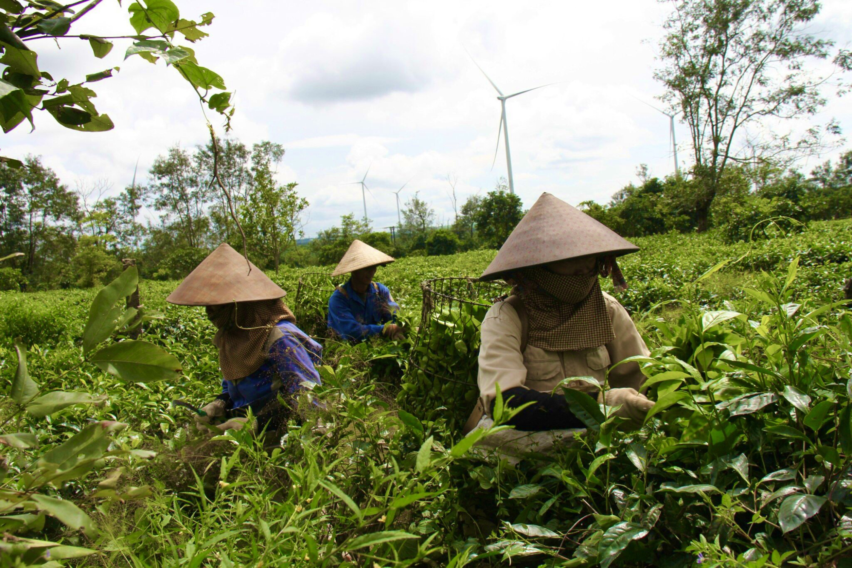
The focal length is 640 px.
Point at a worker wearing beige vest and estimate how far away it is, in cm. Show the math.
Location: (558, 327)
Opposite edges: (545, 447), (565, 204)
Size in pixels = sqrt((565 - 545)^2 + (447 - 204)^2) = 244 px
Physical size ≈ 71.1 cm
Distance = focal length * physical size / size in pixels = 640 * 71.1 / 244 = 186.5 cm
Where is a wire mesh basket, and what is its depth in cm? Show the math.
Location: (447, 349)
Opposite edges: (430, 419), (464, 279)
Size in pixels = sqrt((464 - 430)^2 + (419 - 279)^2) = 144 px
Physical size ≈ 48.0 cm
Distance = focal length * physical size / size in pixels = 640 * 48.0 / 144 = 213.3 cm
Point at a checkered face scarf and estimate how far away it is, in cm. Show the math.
Location: (564, 309)
Opposite edges: (515, 277), (609, 341)
Size in pixels = sqrt((609 - 515)^2 + (341 - 277)^2) = 114 px
Physical size ≈ 33.2 cm
Distance = focal length * physical size / size in pixels = 640 * 33.2 / 114 = 186.4 cm
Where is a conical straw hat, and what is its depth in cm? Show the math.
Location: (554, 239)
Opposite edges: (479, 276), (638, 247)
Size in pixels = sqrt((638 - 479)^2 + (276 - 247)^2) = 162 px
Physical size ≈ 46.5 cm
Distance = focal length * physical size / size in pixels = 640 * 46.5 / 162 = 183.7 cm
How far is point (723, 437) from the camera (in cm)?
114.6
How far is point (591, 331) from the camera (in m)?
1.861
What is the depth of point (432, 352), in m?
2.140
